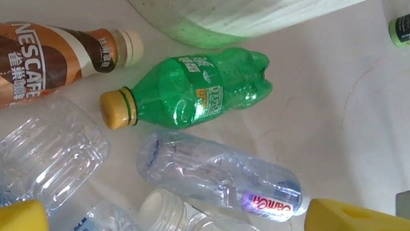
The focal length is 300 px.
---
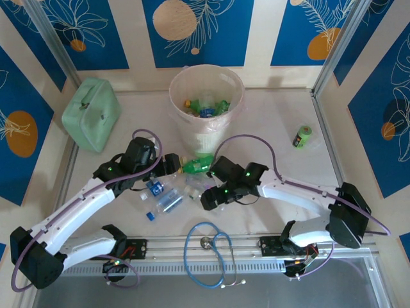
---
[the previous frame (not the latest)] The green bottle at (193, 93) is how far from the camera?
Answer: Close to 23.7 cm.
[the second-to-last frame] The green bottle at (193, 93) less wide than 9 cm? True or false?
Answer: true
